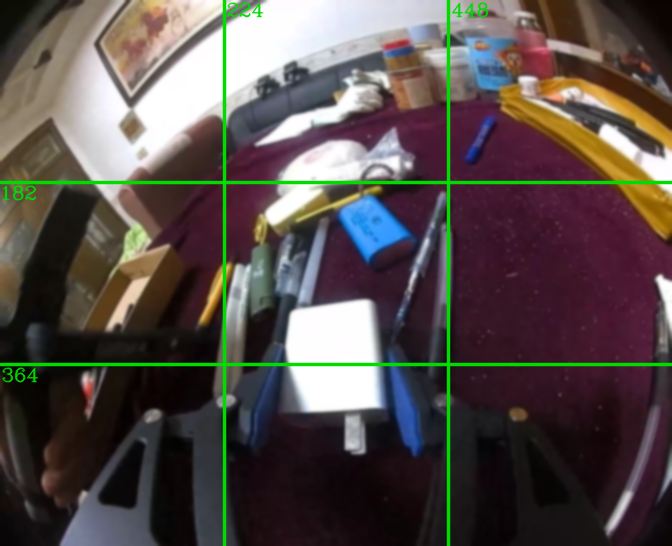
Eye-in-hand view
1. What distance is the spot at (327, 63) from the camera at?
1.190 meters
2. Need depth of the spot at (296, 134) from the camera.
0.494 meters
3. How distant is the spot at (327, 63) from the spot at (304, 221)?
1.639 meters
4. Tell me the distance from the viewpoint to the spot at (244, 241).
0.273 meters
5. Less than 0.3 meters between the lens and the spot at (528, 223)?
yes
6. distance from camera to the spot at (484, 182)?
0.190 meters
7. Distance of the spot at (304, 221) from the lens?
0.221 meters
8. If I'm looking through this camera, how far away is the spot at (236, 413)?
0.068 meters
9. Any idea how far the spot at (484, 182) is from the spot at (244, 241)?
0.253 meters
